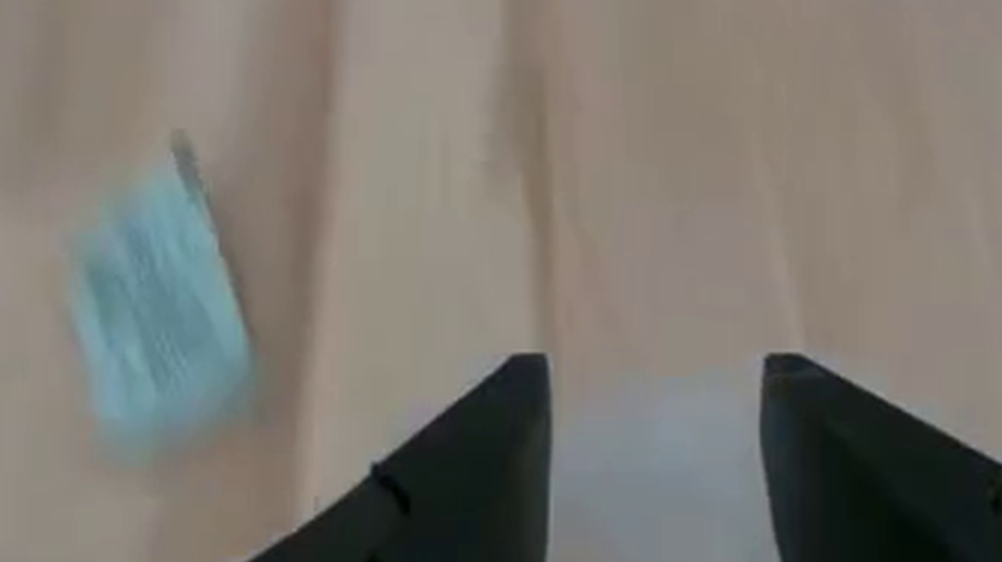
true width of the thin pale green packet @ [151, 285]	3.2 cm
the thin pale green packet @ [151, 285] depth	19.6 cm
